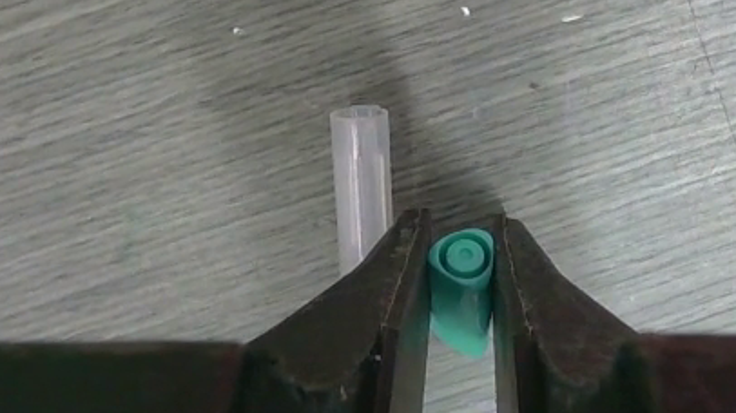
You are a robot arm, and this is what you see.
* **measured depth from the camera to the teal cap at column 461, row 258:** 13 cm
